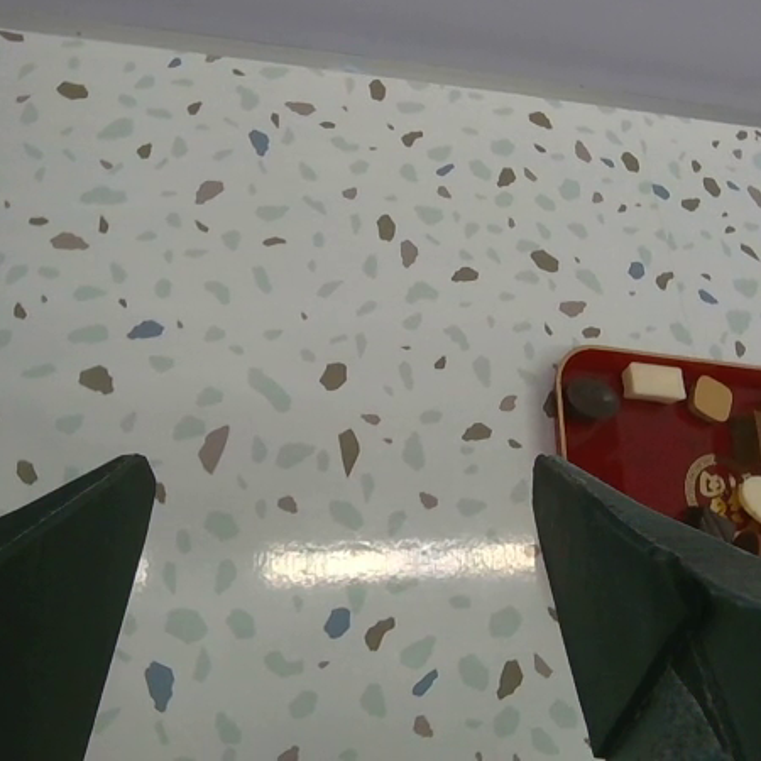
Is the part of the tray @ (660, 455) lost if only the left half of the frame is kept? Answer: yes
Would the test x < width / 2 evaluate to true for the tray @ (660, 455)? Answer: no
